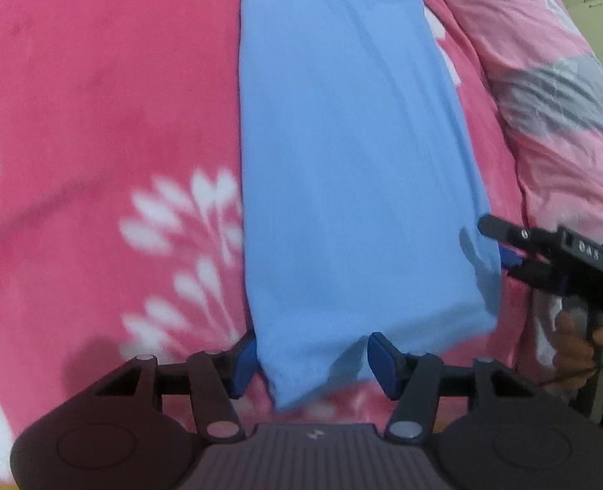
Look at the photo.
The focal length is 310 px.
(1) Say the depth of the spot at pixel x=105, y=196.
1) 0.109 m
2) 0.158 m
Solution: 1)
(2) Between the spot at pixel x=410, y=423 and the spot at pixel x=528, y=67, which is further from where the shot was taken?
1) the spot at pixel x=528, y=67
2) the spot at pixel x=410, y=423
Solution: 1)
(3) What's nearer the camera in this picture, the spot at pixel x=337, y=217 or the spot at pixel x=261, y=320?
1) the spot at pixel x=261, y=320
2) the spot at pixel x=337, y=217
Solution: 1)
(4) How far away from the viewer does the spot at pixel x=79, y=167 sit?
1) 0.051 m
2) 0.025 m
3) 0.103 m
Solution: 3)
